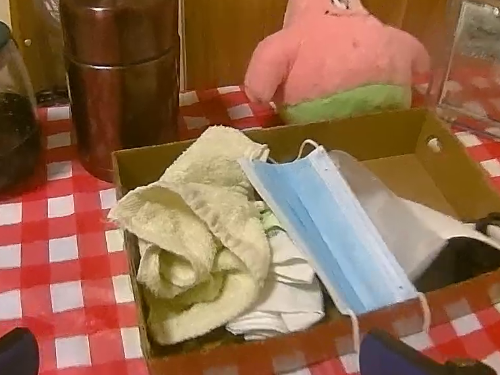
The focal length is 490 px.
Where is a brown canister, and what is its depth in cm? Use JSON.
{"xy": [119, 18], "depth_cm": 38.1}
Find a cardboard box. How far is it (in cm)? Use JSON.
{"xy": [408, 148], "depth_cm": 51.2}
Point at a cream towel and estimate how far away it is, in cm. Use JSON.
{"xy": [196, 223], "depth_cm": 34.9}
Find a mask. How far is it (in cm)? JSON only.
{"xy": [309, 196], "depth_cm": 41.3}
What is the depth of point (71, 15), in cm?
38.3
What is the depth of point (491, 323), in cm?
36.7
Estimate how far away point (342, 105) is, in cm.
47.1
